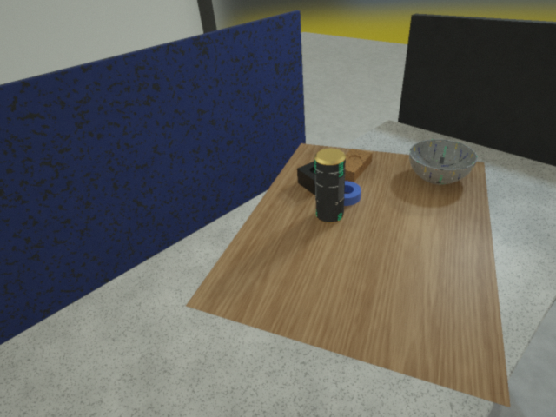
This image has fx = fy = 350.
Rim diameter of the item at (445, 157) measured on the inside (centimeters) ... 12.3 cm
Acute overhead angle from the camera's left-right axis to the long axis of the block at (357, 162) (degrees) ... 55 deg
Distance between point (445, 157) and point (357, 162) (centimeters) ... 19.0 cm
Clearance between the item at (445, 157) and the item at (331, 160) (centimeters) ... 17.3 cm
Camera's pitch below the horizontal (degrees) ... 37 deg
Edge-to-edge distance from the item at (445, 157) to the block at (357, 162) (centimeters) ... 8.8 cm
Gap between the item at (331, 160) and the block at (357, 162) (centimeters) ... 10.2 cm
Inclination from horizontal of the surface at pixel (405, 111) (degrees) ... 90 deg
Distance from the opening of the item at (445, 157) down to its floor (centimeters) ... 5.4 cm
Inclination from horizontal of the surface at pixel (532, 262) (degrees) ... 0 deg
